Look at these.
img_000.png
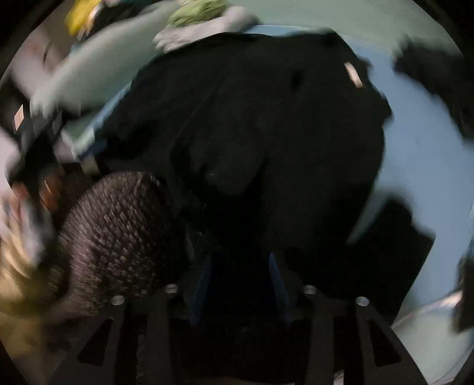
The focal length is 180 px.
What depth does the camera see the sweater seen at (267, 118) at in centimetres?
Estimated at 18.8 cm.
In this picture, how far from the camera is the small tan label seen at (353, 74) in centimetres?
Approximately 16.9 cm.
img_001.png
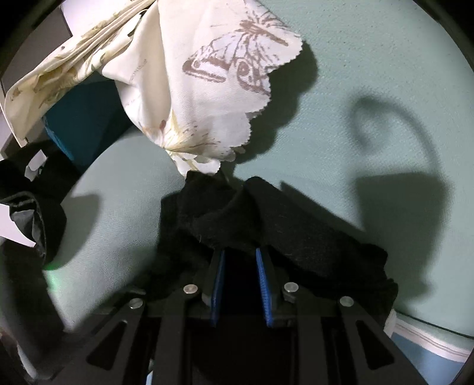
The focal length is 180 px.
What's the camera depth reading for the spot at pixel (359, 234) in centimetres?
Looks like 11.9 cm.
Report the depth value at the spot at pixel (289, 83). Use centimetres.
I'd say 9.4 cm.
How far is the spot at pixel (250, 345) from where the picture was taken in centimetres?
Around 6.1 cm.
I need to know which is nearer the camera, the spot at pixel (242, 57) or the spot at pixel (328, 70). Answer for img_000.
The spot at pixel (328, 70) is the nearer one.
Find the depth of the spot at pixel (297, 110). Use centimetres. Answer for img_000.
The spot at pixel (297, 110) sits about 17.7 cm away.
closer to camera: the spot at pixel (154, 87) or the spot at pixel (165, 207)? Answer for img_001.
It's the spot at pixel (154, 87).
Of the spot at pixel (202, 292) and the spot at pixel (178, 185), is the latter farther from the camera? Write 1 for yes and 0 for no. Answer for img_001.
1
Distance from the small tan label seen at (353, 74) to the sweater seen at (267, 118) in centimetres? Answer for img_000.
Around 16.1 cm, point to point.
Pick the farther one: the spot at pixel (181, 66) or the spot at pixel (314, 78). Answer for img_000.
The spot at pixel (181, 66).
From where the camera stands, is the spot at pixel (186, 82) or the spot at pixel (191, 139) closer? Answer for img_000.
the spot at pixel (191, 139)
